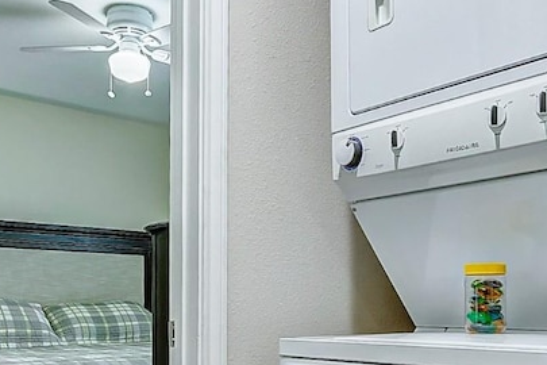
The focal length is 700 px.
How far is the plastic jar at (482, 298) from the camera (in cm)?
126.7
